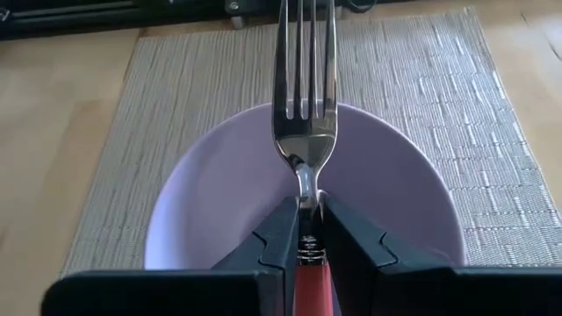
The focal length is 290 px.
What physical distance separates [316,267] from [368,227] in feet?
0.10

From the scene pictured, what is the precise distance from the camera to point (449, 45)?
0.27m

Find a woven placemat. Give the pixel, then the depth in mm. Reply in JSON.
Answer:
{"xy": [421, 79], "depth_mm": 254}

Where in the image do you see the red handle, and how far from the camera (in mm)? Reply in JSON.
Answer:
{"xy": [309, 285], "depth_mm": 99}

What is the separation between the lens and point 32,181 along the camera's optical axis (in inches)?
9.81

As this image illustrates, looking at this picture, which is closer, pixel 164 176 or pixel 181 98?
pixel 164 176

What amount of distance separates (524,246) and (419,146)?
0.307ft

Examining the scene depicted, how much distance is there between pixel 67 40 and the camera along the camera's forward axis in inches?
13.11

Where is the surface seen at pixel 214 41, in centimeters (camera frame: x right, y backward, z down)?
(-7.5, -30.4, -12.6)

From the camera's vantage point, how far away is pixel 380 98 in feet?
0.82

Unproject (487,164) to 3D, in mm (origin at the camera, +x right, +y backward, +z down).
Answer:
(153, -213, 4)

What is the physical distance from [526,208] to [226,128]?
21.0cm

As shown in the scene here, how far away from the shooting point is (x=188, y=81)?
0.926ft

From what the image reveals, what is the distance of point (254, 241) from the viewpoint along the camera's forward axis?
70 millimetres

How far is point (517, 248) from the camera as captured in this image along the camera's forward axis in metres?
0.18

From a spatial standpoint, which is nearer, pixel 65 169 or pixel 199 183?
pixel 199 183

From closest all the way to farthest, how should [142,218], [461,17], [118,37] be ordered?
[142,218] → [461,17] → [118,37]

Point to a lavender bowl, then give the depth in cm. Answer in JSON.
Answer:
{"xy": [219, 202], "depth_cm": 17.1}

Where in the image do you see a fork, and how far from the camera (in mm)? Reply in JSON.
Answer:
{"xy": [305, 147], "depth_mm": 106}

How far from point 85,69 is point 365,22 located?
30.4 cm

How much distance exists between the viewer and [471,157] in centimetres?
21.7
